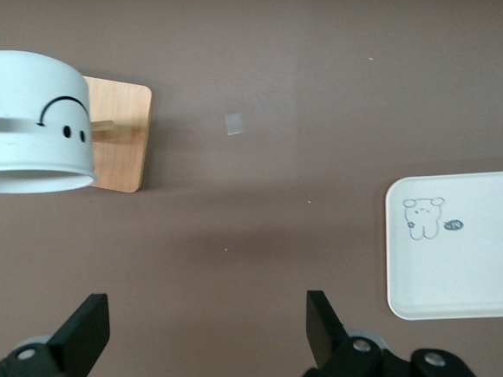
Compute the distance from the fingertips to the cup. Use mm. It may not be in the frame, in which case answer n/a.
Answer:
164
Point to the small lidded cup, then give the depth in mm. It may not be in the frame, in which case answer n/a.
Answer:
n/a
